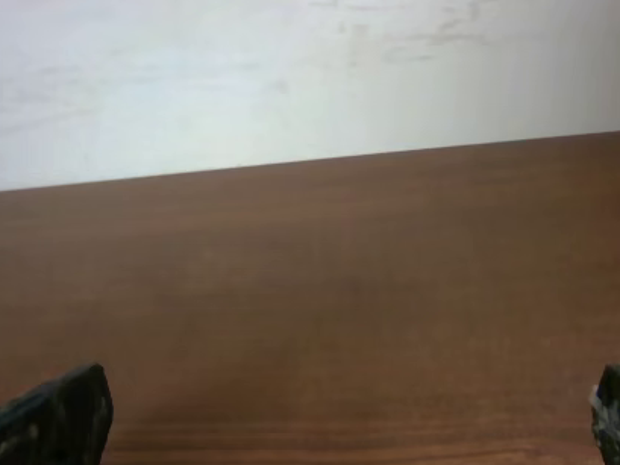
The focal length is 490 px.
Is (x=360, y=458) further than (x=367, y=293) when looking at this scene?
No

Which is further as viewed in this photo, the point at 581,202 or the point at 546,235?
the point at 581,202

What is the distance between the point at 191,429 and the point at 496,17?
50.0 cm

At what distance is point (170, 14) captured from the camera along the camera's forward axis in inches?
21.73

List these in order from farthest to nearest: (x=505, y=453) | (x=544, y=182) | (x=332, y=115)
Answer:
1. (x=332, y=115)
2. (x=544, y=182)
3. (x=505, y=453)

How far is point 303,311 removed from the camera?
0.382 metres

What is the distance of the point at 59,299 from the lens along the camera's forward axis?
45.0 centimetres

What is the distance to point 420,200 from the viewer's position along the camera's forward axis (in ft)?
1.645

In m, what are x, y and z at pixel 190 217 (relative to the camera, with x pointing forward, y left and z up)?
(0.544, 0.127, 0.017)

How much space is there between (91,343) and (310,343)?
17.1cm

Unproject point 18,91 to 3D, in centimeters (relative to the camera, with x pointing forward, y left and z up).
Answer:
(61.2, 34.6, 16.9)

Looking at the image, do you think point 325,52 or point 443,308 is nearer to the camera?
point 443,308

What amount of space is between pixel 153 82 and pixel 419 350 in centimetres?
44.9

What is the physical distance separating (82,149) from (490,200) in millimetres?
501

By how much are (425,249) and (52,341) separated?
1.013 feet

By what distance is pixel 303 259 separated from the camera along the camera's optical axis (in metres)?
0.441

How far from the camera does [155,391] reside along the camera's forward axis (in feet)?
1.106

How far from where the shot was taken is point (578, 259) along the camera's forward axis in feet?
1.247

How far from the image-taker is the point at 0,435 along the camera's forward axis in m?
0.071

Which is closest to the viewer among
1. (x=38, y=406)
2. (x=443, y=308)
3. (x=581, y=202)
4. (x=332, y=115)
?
(x=38, y=406)

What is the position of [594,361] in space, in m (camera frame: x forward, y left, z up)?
(0.295, -0.179, -0.081)

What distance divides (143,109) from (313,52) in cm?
21.9

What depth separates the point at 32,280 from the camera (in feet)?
1.582
